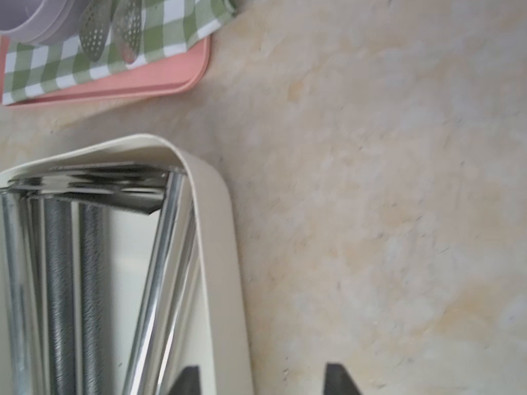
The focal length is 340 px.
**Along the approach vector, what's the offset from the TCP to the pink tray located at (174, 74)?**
About 28.4 centimetres

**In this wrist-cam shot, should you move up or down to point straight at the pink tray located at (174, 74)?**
Up

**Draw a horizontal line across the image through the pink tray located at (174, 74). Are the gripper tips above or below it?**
Below

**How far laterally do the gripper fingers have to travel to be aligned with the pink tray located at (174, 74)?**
9.4 centimetres left

